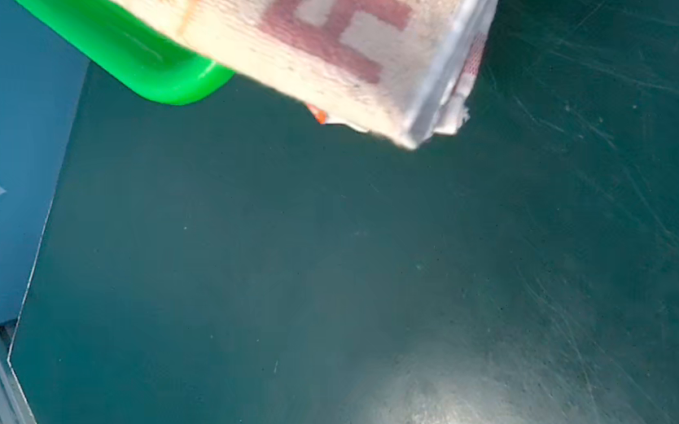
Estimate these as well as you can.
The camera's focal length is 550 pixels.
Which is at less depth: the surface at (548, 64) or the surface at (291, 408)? surface at (548, 64)
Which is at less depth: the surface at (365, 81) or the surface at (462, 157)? surface at (365, 81)
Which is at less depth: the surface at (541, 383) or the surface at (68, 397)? surface at (541, 383)
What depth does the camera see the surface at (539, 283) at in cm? 22
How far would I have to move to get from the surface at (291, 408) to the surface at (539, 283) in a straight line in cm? 17
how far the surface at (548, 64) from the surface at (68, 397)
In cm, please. 50
